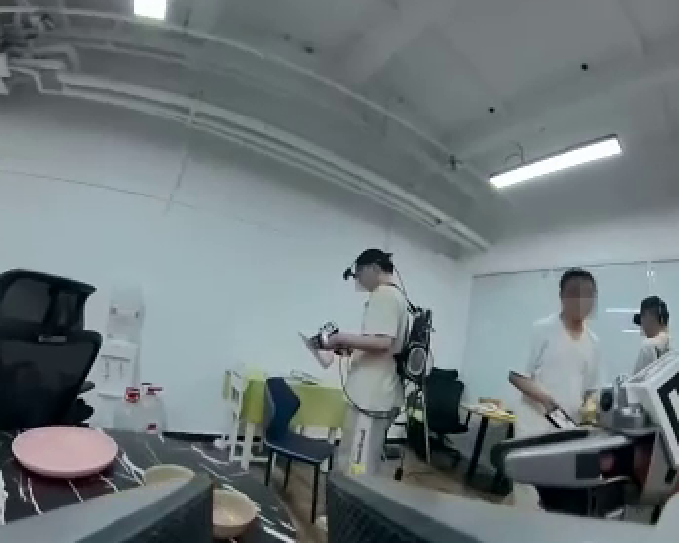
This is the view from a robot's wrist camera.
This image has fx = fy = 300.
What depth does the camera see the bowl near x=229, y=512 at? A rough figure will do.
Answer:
Approx. 16 in.
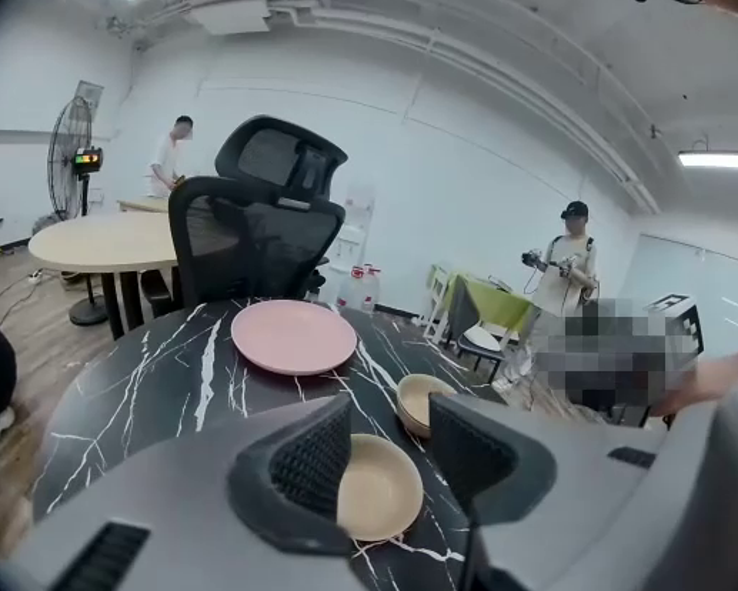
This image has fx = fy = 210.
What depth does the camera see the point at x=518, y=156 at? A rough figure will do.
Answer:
Approx. 73 in.
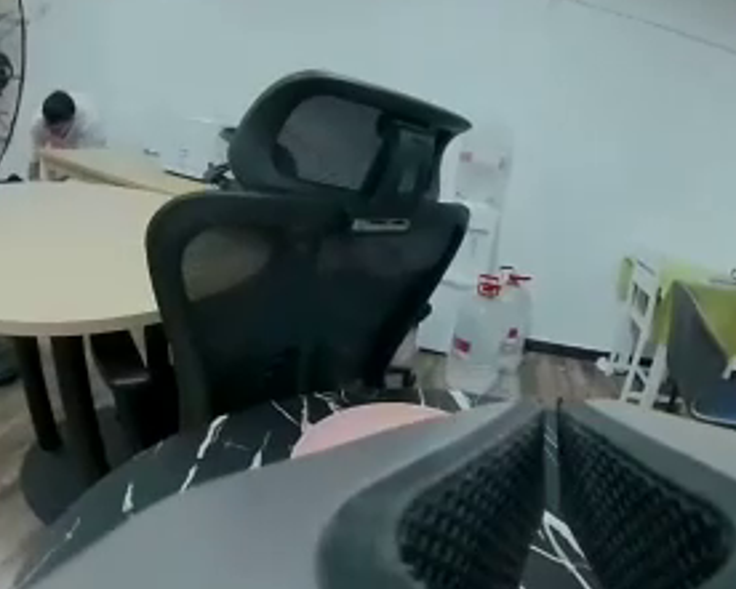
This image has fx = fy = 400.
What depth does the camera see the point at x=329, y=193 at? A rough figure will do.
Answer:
Approx. 20 in.
